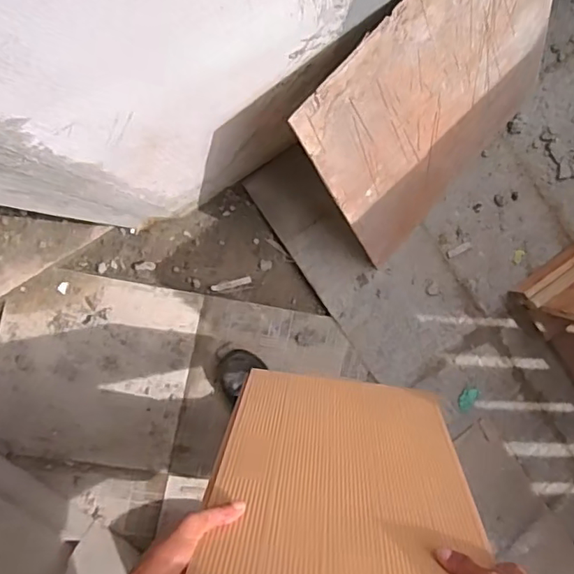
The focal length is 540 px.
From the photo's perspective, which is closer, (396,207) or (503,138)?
(396,207)

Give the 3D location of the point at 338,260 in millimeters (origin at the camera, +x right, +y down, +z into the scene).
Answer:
(124, -64, 1241)

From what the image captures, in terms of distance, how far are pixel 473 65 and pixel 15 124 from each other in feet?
2.49

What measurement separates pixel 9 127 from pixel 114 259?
2.790 feet

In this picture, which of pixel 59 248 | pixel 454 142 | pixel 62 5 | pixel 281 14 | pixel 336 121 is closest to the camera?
pixel 62 5

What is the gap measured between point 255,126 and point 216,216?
41.3 centimetres

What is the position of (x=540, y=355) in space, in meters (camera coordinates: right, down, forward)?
(0.621, 0.166, 1.255)

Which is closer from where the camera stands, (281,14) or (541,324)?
(281,14)

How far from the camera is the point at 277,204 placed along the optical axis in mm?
1246

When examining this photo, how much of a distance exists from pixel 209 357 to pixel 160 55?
868mm

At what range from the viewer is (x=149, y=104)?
1.811ft

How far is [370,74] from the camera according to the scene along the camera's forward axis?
27.56 inches

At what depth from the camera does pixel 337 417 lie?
775 millimetres

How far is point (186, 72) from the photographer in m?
0.54

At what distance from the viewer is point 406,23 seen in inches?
26.64

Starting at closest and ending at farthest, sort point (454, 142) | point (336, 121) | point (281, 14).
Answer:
1. point (281, 14)
2. point (336, 121)
3. point (454, 142)

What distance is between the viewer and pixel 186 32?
45.0 cm

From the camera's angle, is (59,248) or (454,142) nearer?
(454,142)

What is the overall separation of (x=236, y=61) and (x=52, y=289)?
0.82 meters

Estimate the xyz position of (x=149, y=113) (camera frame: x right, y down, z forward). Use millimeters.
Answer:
(-139, -182, 575)

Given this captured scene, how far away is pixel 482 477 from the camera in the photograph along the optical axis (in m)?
1.25

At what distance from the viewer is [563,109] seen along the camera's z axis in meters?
1.22

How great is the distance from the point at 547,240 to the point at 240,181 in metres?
0.75
